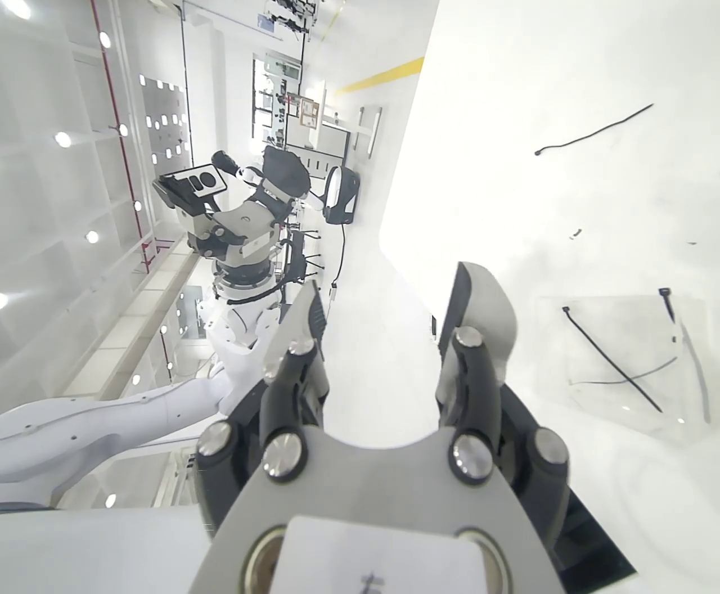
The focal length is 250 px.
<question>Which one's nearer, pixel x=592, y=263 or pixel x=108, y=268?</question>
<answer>pixel x=592, y=263</answer>
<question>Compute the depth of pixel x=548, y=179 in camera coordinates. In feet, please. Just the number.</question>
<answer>0.9</answer>
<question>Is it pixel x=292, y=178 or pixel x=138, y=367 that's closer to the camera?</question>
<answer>pixel x=292, y=178</answer>
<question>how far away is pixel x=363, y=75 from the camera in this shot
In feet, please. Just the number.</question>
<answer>10.2</answer>
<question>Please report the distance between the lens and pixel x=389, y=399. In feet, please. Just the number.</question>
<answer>6.7</answer>
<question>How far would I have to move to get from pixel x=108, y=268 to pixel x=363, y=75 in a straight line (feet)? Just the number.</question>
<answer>20.8</answer>
